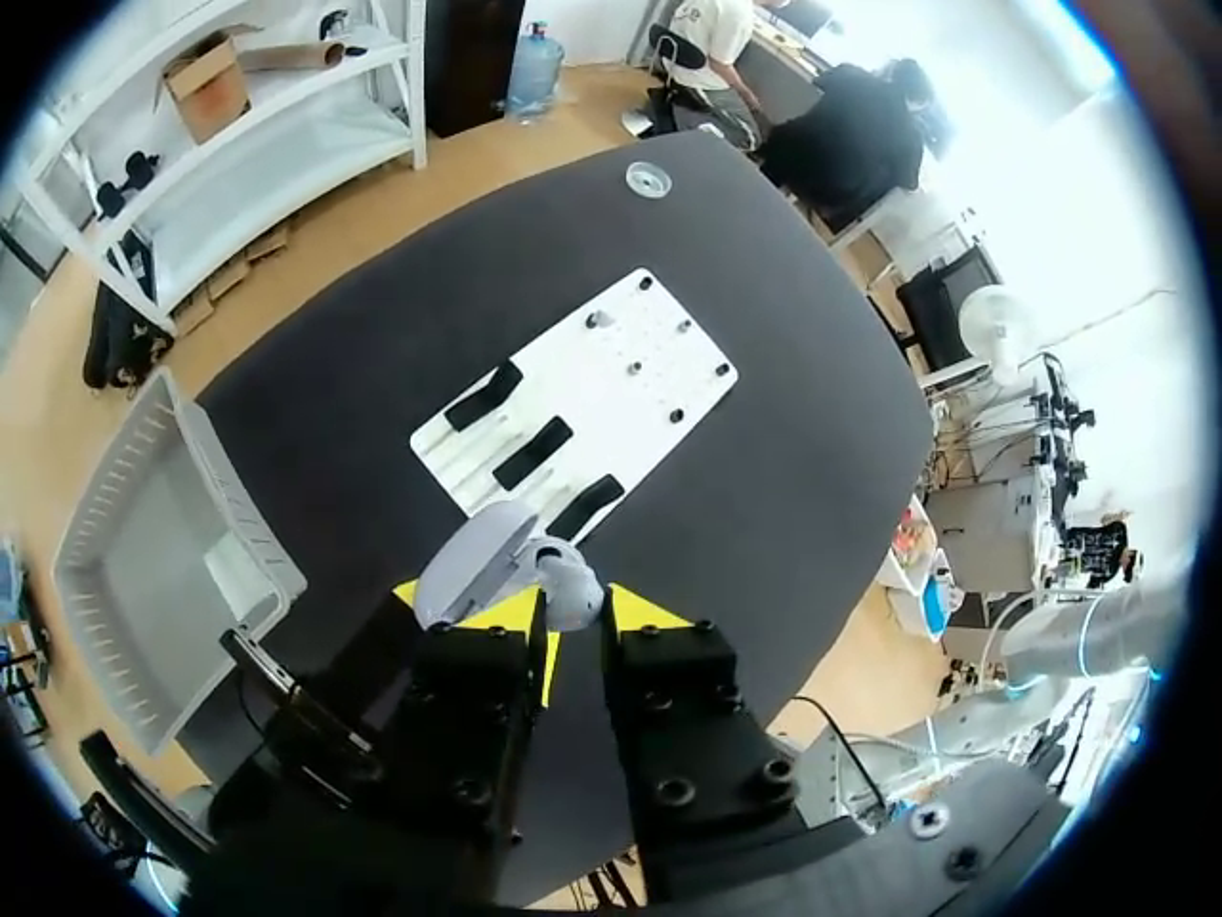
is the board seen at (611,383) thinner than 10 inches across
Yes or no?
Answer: Yes.
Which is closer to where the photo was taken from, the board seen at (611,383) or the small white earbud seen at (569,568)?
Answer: The small white earbud.
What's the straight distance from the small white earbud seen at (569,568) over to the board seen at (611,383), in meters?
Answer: 0.274 meters.
